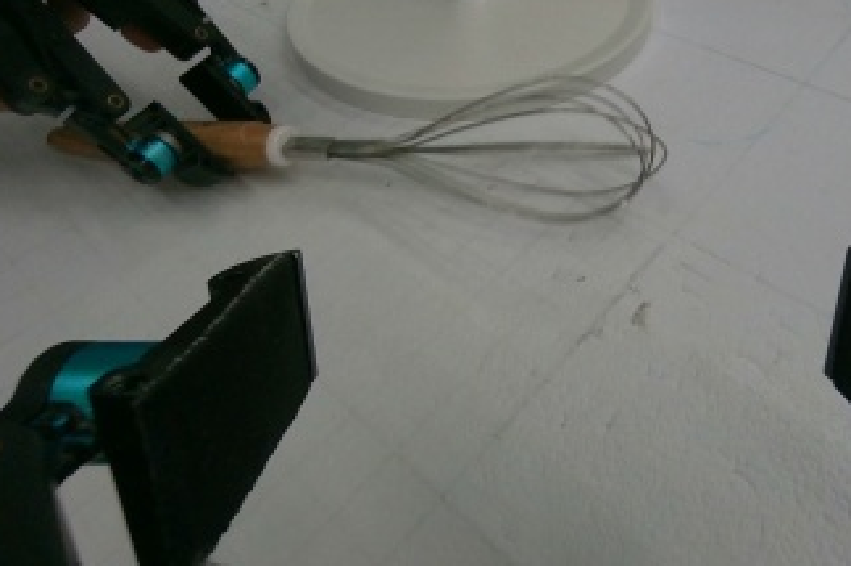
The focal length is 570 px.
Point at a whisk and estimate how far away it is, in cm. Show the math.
Position in the image: (559, 148)
Edges: (209, 148), (665, 148)
Size in pixels = 665 - 209 = 456 px
Physical size ≈ 19.2 cm
Depth = focal length · physical size / size in pixels = 570 · 19.2 / 456 = 24.0 cm
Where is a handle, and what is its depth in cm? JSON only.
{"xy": [246, 143], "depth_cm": 23.2}
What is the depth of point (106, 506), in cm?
16.4
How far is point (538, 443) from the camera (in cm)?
17.0
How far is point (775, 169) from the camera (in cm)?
23.8
